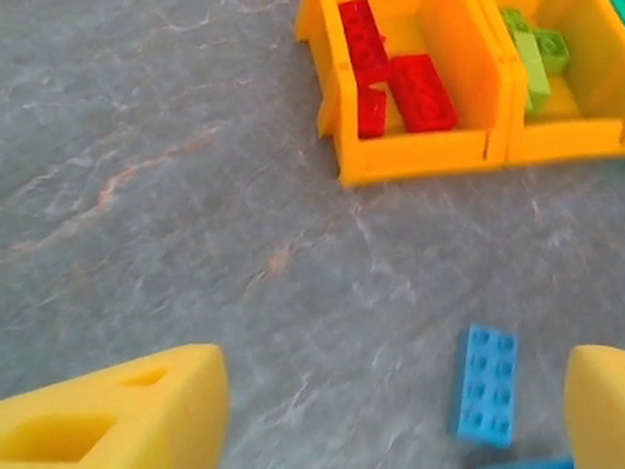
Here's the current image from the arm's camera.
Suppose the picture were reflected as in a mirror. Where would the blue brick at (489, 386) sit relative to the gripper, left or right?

left

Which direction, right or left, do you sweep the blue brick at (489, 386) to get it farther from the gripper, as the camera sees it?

right

